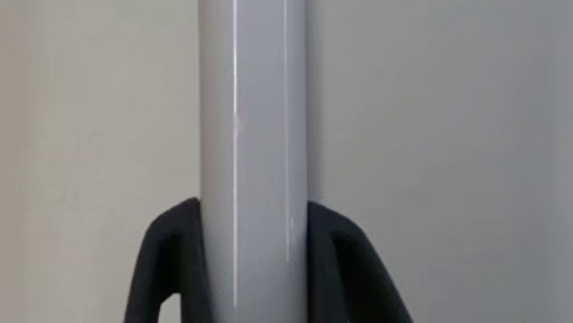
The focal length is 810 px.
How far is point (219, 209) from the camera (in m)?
0.123
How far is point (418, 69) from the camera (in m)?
0.160
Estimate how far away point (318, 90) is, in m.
0.161
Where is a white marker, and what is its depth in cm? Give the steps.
Pixel: (254, 182)
Endpoints: (202, 213), (307, 210)
Span in pixels = sqrt((307 - 202)**2 + (213 - 210)**2) = 105 px
Physical span ~ 1.6 cm
Distance = focal length * physical span / span in pixels = 810 * 1.6 / 105 = 12.3 cm
